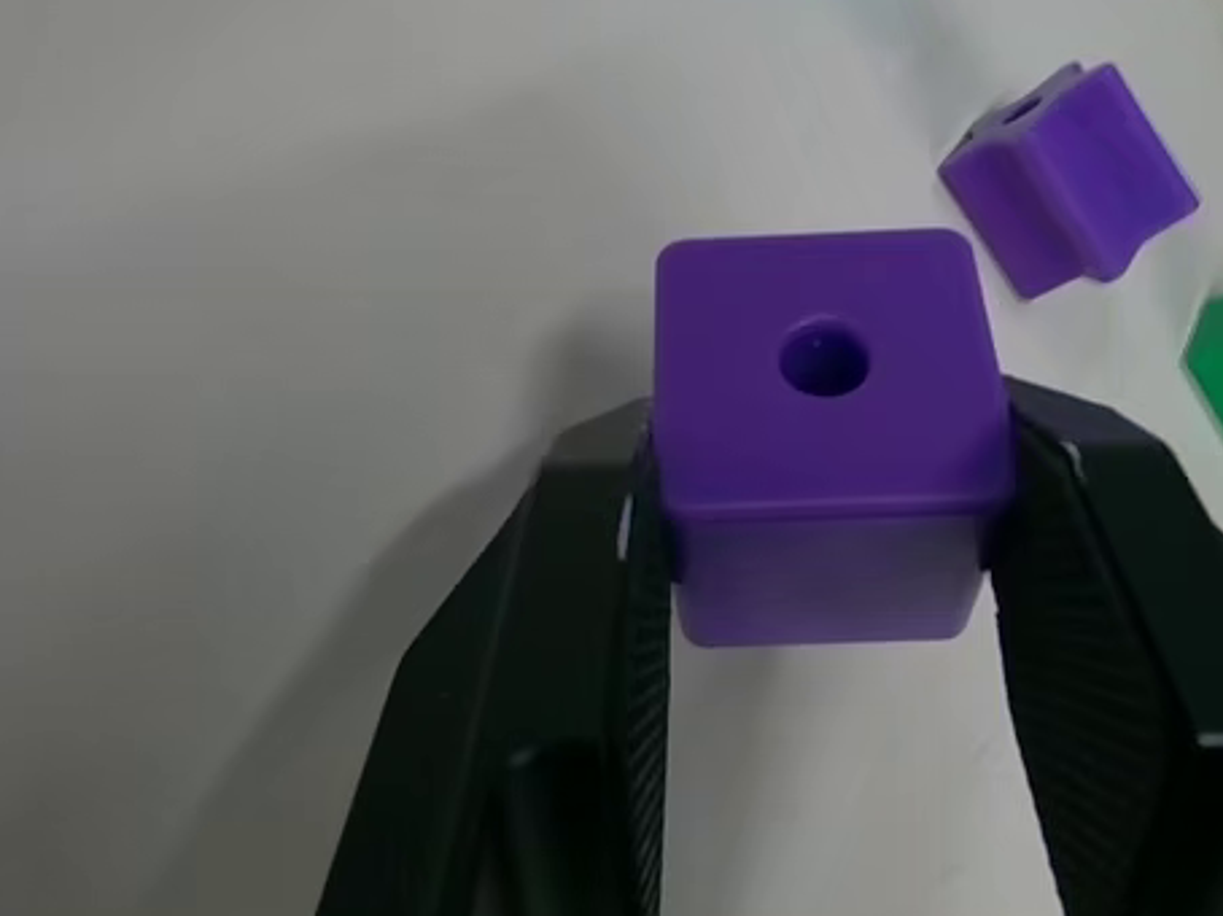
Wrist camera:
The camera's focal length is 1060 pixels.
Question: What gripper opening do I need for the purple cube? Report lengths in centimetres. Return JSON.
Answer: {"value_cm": 2.9}

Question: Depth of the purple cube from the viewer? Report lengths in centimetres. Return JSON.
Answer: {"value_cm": 8.6}

